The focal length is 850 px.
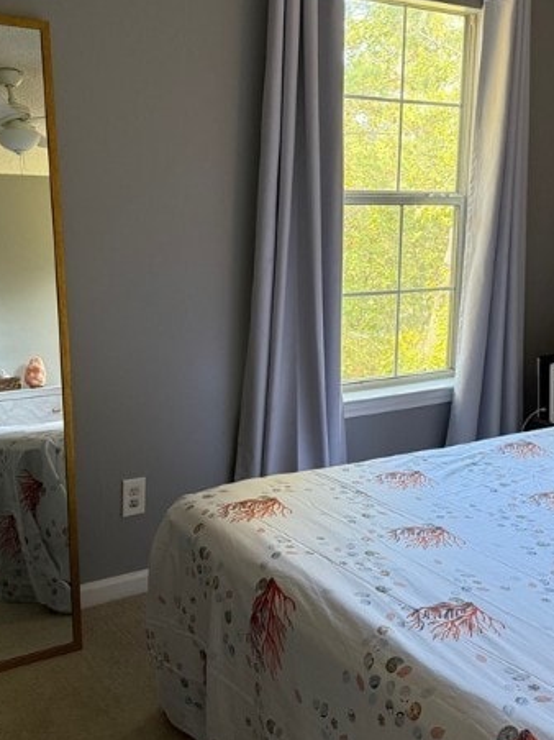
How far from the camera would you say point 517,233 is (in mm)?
3366

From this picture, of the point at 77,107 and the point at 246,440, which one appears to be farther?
the point at 246,440

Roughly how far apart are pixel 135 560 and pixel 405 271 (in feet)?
4.93

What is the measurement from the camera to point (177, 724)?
2166mm

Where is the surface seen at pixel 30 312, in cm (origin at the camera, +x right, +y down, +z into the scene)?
(-71, -17, 248)

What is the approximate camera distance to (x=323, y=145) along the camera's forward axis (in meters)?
2.88

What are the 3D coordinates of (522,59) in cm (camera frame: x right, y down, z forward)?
(96, -121, 321)

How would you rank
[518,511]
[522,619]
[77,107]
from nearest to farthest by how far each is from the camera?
1. [522,619]
2. [518,511]
3. [77,107]

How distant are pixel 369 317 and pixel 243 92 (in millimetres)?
1031

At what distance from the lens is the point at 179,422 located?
2.87m

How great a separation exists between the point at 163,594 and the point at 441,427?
5.68ft

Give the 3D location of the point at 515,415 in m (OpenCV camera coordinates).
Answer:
(0.99, 0.19, 3.52)

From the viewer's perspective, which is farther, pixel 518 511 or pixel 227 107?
pixel 227 107

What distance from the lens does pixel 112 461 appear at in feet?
9.08

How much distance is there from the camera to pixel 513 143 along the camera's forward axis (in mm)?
3262

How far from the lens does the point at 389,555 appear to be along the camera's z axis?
1.80 metres

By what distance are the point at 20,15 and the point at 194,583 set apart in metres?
1.61

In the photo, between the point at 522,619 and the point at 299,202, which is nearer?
the point at 522,619

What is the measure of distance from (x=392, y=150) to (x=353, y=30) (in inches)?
18.6

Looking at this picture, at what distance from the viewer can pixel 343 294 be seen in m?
3.22

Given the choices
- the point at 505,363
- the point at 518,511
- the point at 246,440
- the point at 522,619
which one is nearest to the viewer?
the point at 522,619

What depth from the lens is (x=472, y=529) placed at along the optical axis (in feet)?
6.39

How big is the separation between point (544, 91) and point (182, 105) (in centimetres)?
166
